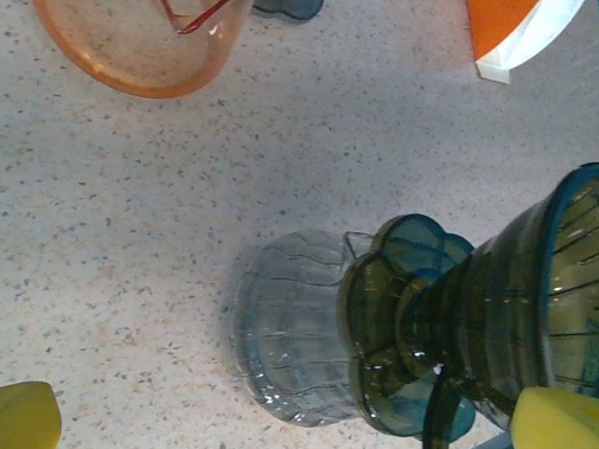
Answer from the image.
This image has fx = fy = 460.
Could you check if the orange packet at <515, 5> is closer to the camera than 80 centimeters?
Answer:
Yes
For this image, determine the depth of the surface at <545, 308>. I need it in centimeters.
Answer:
11 centimeters
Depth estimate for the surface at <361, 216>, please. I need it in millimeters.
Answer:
324 millimeters
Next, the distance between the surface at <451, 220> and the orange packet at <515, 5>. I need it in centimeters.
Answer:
19 centimeters
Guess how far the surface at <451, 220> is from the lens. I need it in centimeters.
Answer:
38 centimeters
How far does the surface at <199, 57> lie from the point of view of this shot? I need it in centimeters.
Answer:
27 centimeters
